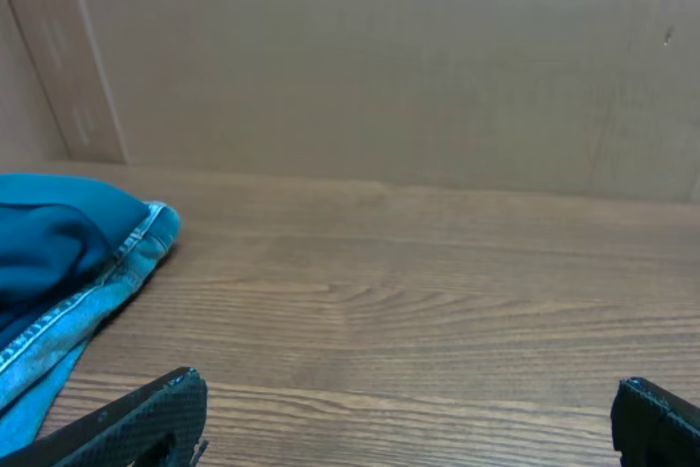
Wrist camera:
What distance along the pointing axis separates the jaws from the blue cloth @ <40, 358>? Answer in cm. The along-axis distance from the fingertips to the blue cloth @ <40, 358> works out to 15cm.
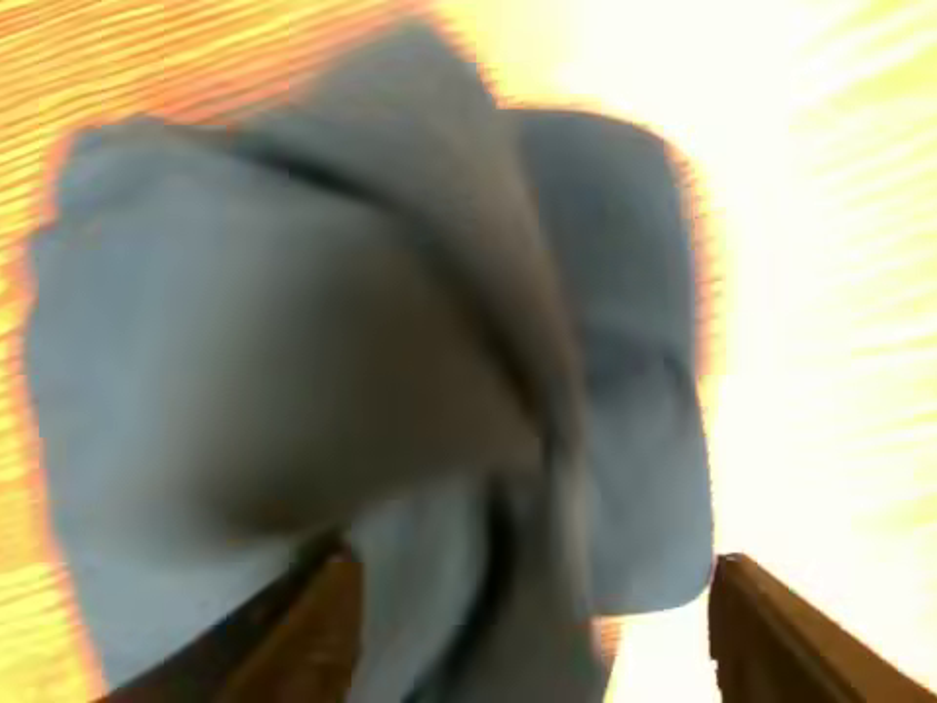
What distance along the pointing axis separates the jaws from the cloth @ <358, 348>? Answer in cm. The along-axis distance from the fingertips to the cloth @ <358, 348> works out to 15cm.
